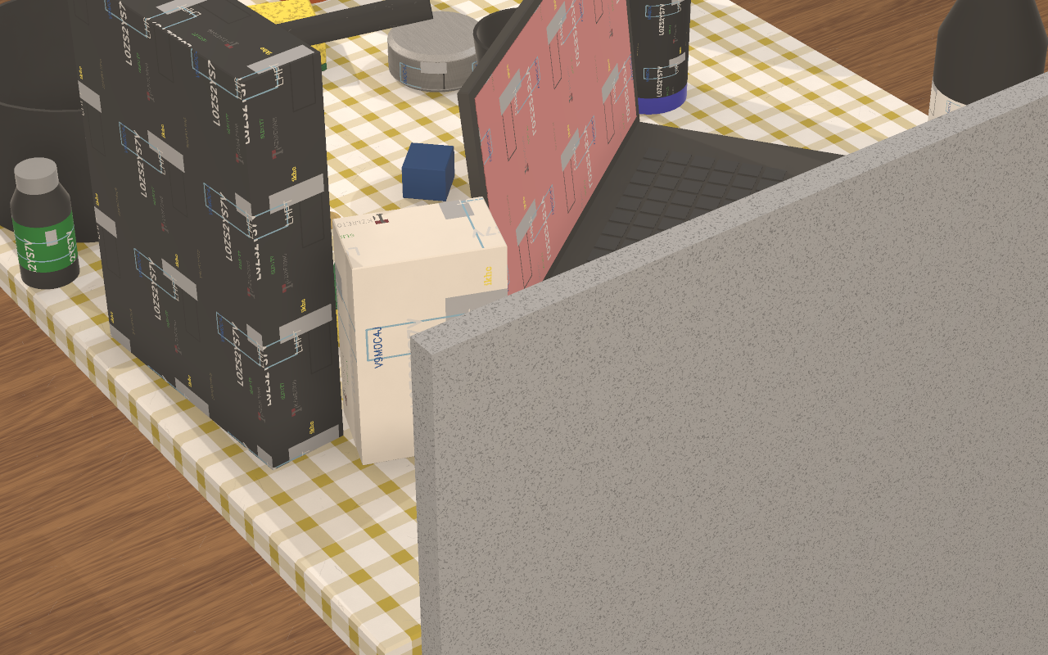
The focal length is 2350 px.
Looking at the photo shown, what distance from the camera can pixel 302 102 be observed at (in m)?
1.411

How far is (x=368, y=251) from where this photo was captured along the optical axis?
57.89 inches

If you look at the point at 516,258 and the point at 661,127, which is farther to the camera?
the point at 661,127

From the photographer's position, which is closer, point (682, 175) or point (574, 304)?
point (574, 304)

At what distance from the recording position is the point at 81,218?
68.94 inches

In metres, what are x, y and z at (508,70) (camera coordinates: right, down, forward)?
(-0.010, -0.173, 1.575)

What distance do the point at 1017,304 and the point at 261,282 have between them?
1.569 ft

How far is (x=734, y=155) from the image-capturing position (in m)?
1.841

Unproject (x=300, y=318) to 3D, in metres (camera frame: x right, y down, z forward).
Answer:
(-0.142, -0.005, 1.494)

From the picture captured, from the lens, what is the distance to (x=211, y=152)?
1.435 metres

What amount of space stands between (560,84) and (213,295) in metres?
0.324

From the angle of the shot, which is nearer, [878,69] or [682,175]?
[682,175]

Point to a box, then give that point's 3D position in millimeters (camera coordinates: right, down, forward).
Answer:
(215, 211), at (-192, -72, 1461)

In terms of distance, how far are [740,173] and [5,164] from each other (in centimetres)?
55.8

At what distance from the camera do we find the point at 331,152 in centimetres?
187.0

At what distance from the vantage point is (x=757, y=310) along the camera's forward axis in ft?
4.376

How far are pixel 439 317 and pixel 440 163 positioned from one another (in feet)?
1.084

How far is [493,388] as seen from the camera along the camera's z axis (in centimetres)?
123.0
